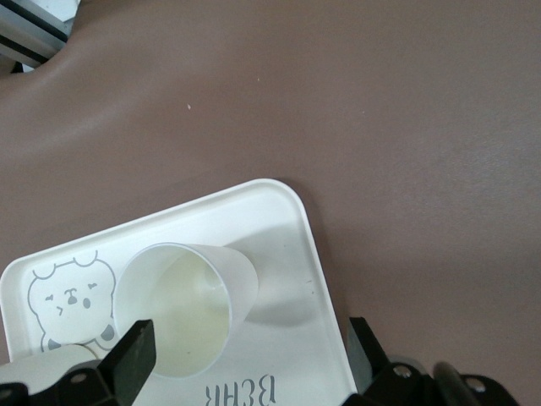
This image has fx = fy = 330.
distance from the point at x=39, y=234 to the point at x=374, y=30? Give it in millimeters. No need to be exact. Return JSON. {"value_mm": 355}
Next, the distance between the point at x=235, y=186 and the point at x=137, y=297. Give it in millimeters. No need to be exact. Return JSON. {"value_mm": 106}
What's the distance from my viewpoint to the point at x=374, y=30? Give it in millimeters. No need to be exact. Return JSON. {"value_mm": 244}
